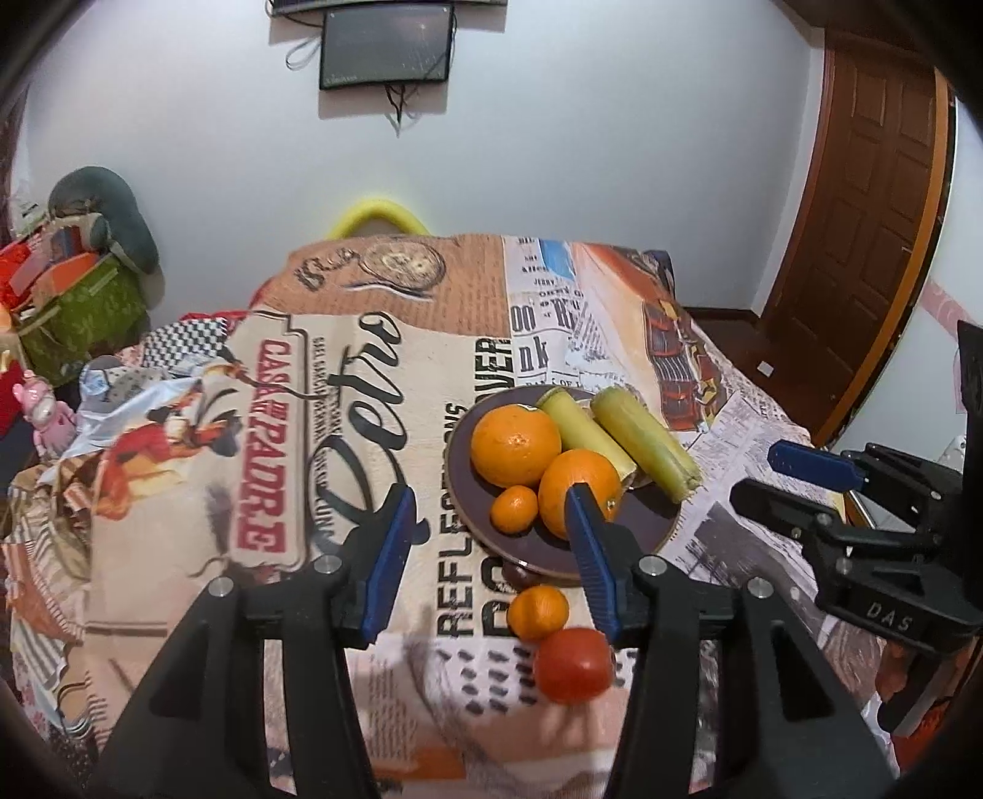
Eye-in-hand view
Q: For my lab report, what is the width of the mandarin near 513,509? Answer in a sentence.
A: The mandarin near 513,509 has a width of 2.9 cm.
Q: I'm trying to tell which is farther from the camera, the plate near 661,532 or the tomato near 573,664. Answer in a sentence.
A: Between the plate near 661,532 and the tomato near 573,664, the more distant from the lens is the plate.
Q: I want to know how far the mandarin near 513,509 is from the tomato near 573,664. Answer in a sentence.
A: The Euclidean distance from the mandarin near 513,509 to the tomato near 573,664 measures 10.8 cm.
